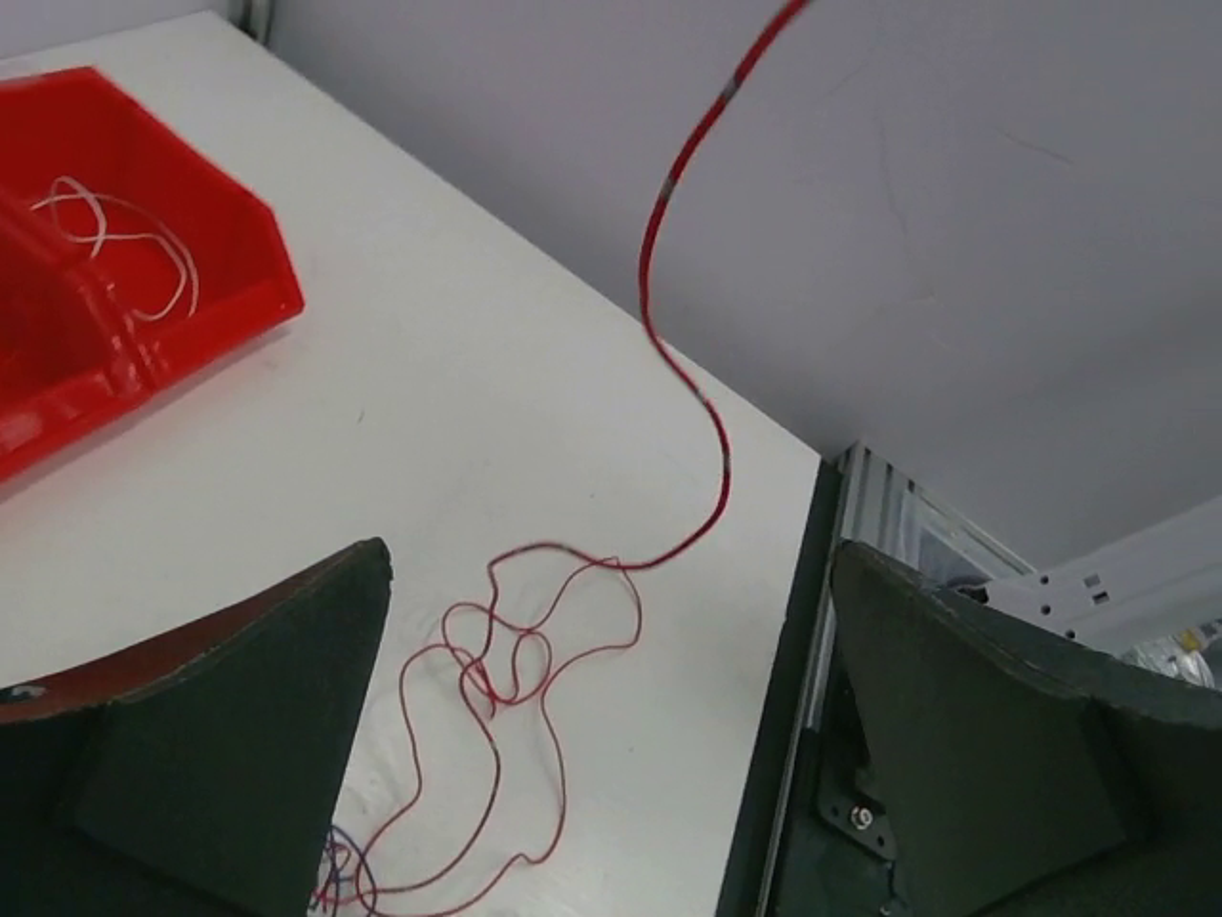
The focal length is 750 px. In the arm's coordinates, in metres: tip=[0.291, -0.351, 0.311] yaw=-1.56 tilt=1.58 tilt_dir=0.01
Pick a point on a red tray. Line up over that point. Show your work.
Red tray: pixel (83, 362)
Spot straight below the gripper: (308, 862)
Gap right in the image: about -0.180 m
Gap up in the image: about 0.213 m
Image right, in the arm's axes = (cos(yaw), sin(yaw)) = (cos(-1.56), sin(-1.56)) = (0.011, -1.000)
Image up, in the arm's axes = (-sin(yaw), cos(yaw)) = (1.000, 0.011)
Move = gap right * image right + gap up * image up = -0.180 * (0.011, -1.000) + 0.213 * (1.000, 0.011) = (0.211, 0.182) m
Target = tip + move = (0.291, -0.351) + (0.211, 0.182) = (0.502, -0.169) m
Distance to move = sqrt(0.211^2 + 0.182^2) = 0.279 m
Lined up already (within 0.02 m)? 0.279 >= 0.02, so no
